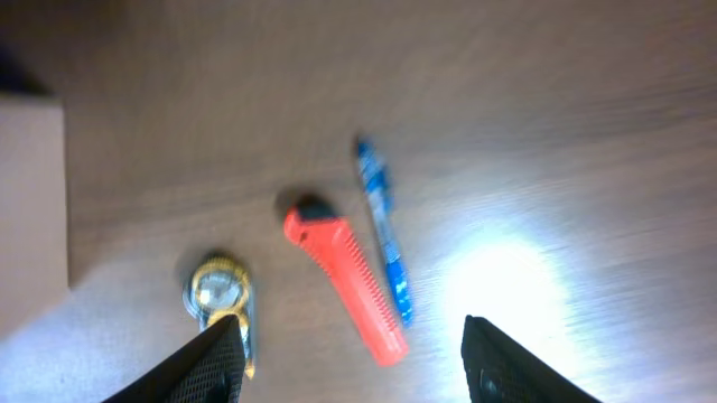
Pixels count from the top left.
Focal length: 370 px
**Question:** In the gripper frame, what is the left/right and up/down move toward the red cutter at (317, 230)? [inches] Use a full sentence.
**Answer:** To center the red cutter at (317, 230) on the tool axis, the gripper moves 1.0 inches to the left and 1.9 inches down.

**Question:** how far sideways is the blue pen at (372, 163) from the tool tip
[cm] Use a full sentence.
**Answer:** The horizontal offset in the image from the tool tip to the blue pen at (372, 163) is 1.0 centimetres to the right.

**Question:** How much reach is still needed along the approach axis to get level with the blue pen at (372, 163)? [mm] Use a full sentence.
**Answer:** The remaining forward travel before the fingers are even with the blue pen at (372, 163) is 161 millimetres.

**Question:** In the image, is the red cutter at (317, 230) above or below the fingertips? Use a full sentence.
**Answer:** The red cutter at (317, 230) appears above the fingertips in the image.

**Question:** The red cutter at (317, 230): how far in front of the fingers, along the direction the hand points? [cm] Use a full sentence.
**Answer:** The red cutter at (317, 230) lies ahead of the gripper tips, along the gripper axis, by 14.1 centimetres.

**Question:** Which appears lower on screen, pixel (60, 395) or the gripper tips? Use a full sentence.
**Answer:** Pixel (60, 395) is lower in the photo.

